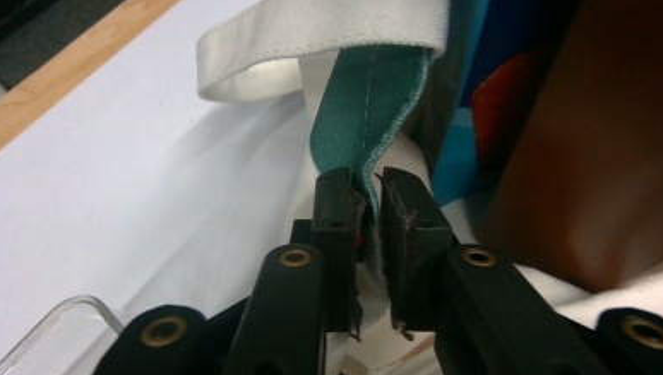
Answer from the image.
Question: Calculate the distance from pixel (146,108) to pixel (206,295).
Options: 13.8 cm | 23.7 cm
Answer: 13.8 cm

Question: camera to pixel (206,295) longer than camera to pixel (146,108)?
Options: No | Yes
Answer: No

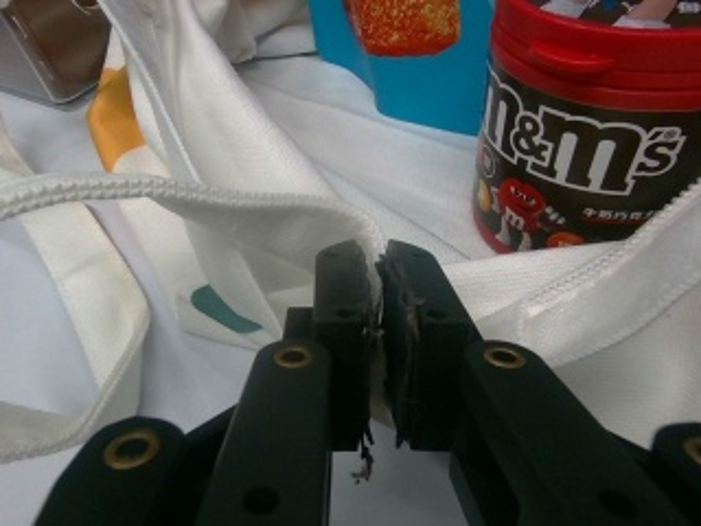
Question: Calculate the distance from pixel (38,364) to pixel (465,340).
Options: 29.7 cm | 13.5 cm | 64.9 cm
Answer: 13.5 cm

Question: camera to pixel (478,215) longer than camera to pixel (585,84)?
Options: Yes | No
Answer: Yes

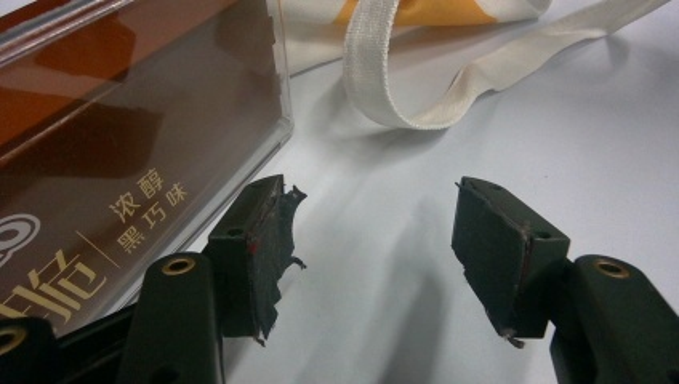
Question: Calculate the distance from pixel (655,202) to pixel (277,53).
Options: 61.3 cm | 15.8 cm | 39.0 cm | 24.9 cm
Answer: 15.8 cm

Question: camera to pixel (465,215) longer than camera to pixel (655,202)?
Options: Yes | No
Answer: No

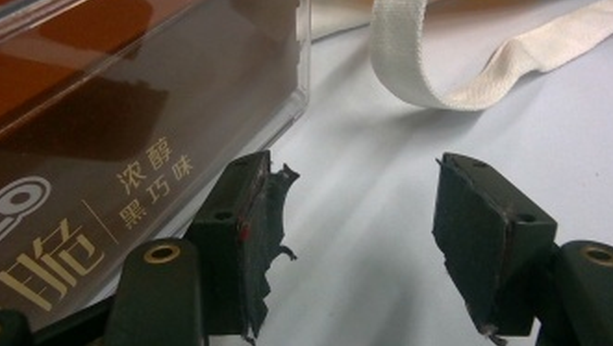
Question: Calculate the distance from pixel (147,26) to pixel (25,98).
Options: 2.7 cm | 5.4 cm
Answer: 2.7 cm

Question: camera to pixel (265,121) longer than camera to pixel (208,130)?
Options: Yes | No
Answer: Yes

